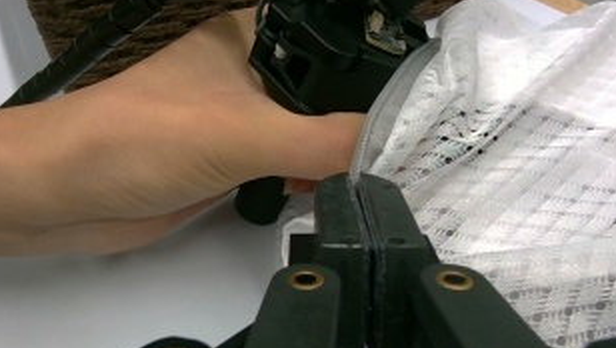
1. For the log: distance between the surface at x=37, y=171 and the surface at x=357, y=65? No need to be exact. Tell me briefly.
About 4 in, straight-line.
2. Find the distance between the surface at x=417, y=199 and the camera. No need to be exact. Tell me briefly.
I'd say 6 in.
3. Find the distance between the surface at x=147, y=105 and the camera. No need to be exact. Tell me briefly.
I'd estimate 6 in.
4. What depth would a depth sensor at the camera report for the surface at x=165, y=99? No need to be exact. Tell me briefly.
It's roughly 6 in from the lens.
